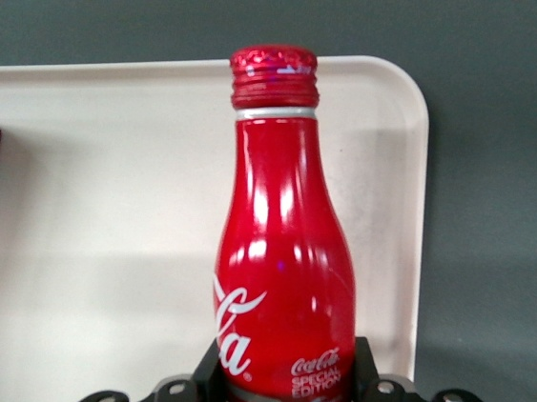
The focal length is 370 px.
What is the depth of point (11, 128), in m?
0.228
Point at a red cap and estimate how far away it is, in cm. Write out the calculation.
Position in the image: (274, 68)
Edges: (233, 77), (315, 75)
Span in the image = sqrt((315 - 233)**2 + (77 - 75)**2) = 82 px
True span ~ 2.3 cm
Depth = focal length * true span / span in the image = 370 * 2.3 / 82 = 10.4 cm
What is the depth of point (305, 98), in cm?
10.2
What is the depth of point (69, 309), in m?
0.222
